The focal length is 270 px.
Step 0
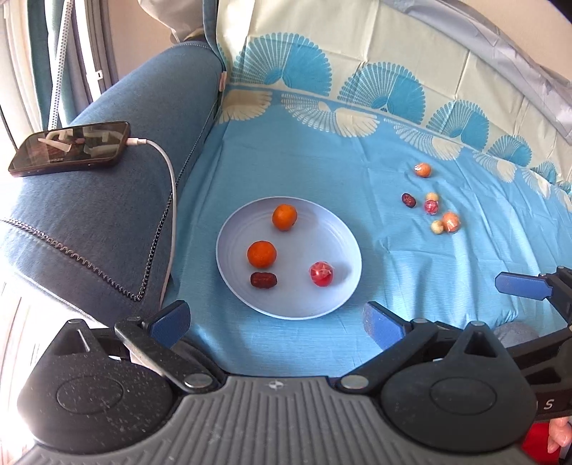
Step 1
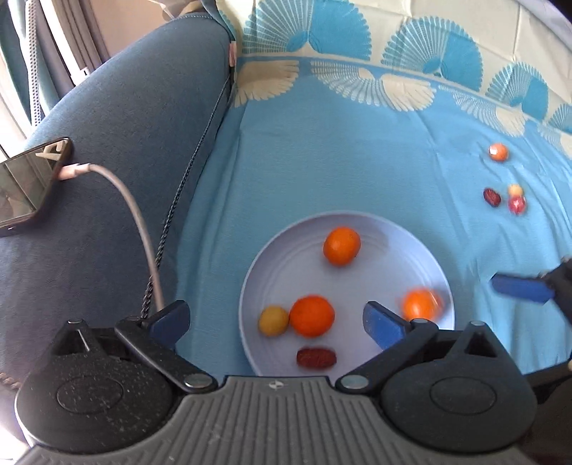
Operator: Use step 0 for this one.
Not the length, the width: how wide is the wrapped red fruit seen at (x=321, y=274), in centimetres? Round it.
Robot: roughly 3 centimetres
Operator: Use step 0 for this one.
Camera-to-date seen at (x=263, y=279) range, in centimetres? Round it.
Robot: That's 33 centimetres.
